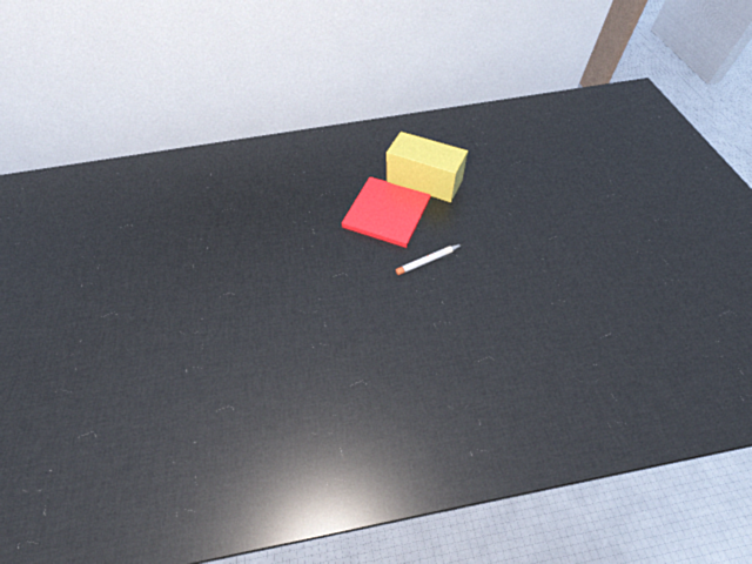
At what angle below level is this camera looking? 58 deg
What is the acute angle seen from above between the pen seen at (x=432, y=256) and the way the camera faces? 68 deg
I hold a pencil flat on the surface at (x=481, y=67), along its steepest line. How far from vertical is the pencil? 0 deg
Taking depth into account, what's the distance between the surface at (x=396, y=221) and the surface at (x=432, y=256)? 0.078 m
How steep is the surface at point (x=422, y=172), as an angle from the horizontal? 90 deg
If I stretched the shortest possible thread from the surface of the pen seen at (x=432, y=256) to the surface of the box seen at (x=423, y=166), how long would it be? 0.081 m
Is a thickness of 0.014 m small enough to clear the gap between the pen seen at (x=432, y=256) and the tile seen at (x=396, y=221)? yes
